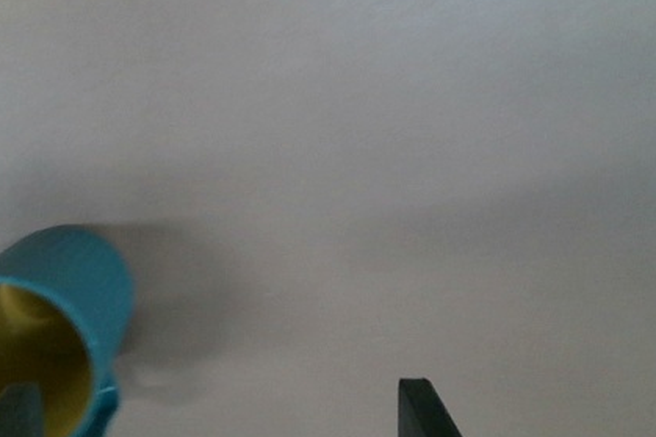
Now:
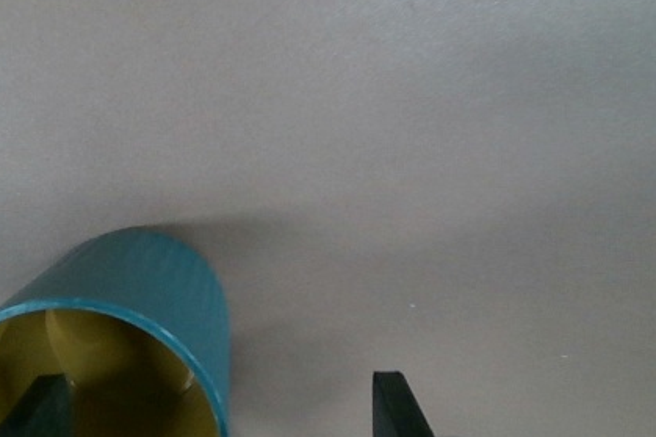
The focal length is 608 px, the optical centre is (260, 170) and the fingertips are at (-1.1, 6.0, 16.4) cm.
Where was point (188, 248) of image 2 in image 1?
[105, 244]
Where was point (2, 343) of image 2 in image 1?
out of view
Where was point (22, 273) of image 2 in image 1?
out of view
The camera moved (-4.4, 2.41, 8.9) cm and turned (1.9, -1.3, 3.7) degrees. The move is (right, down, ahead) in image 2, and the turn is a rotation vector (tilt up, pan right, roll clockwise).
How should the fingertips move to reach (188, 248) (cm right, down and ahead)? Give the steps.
Same point in image 1: (105, 244)
Lens distortion: small
Without the rotation = (105, 244) rotated by (-1.9, 1.3, -3.7) degrees = (125, 274)
Shift in x = 125 - 188 = -63 px
Pixels from centre = 125 - 260 = -135 px
Depth = (focal length * move right - pixels from centre * move ahead) / shift = (608 * (-4.4) - (-135) * 8.9) / (-63) = (-2675.2 - (-1201.5)) / (-63) = -1473.7 / (-63) = 23.4 cm
Right of the camera = (x - centre x) * depth / focal length = (188 - 260) * 23.4 / 608 = -2.8 cm
Down from the camera = (y - centre y) * depth / focal length = (248 - 170) * 23.4 / 608 = 3.0 cm
Offset = (right, down, depth) - fingertips = (-2.8, 3.0, 23.4) - (-1.1, 6.0, 16.4) = (-1.7, -3.0, 7.0) cm
If I closed now, would that point be between the fingertips? no
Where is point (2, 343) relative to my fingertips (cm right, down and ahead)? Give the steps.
Same point in image 1: out of view, so can't triangulate
Estimated depth: about 20.5 cm
Right of the camera = (x - centre x) * depth / focal length = (2 - 260) * 20.5 / 608 = -8.7 cm
Down from the camera = (y - centre y) * depth / focal length = (343 - 170) * 20.5 / 608 = 5.8 cm
Offset = (right, down, depth) - fingertips = (-8.7, 5.8, 20.5) - (-1.1, 6.0, 16.4) = (-7.6, -0.2, 4.1) cm
If I closed now, would that point be between the fingertips? no
